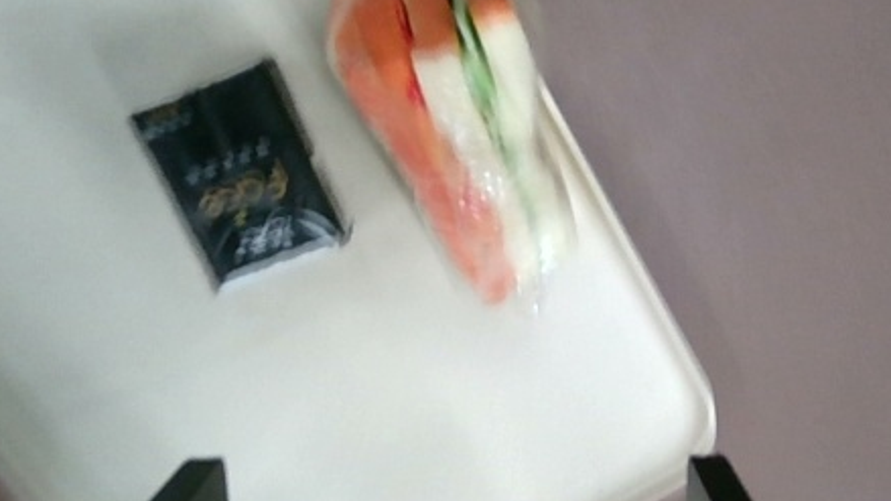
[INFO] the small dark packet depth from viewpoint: 27.8 centimetres
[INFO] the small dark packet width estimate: 5.1 centimetres
